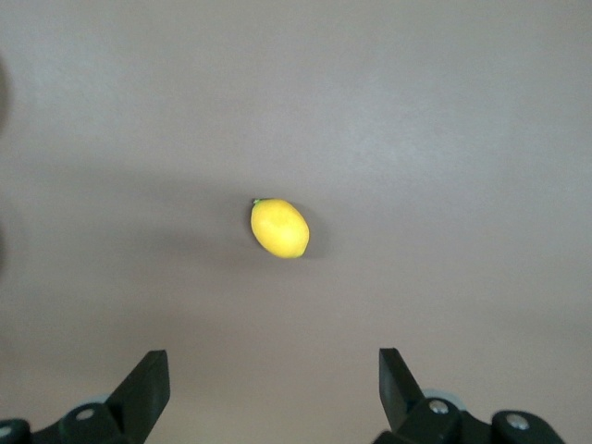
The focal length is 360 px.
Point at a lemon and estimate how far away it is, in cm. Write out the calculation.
Pixel: (280, 228)
Opposite edges: (279, 199), (279, 256)
Size in pixels = 256 - 199 = 57 px
Real size: about 7.1 cm
Depth = focal length * real size / size in pixels = 360 * 7.1 / 57 = 44.8 cm
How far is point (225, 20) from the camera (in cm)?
43.8
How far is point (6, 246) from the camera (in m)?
0.496
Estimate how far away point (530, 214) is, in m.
0.465
